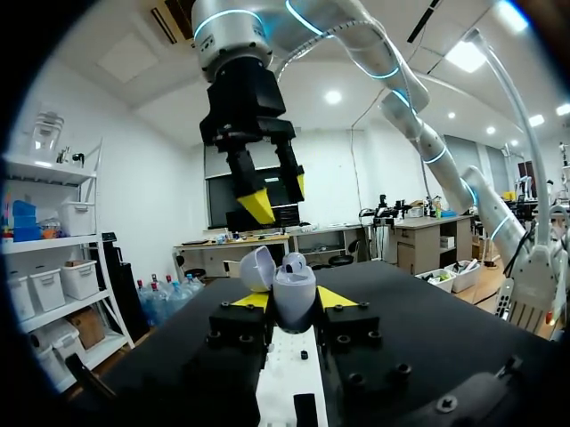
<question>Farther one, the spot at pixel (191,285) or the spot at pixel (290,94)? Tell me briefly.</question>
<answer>It's the spot at pixel (290,94).</answer>
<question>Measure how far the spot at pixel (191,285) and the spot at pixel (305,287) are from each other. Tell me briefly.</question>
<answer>Close to 1.92 metres.</answer>
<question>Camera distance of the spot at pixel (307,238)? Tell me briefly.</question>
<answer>2.89 metres, roughly.</answer>
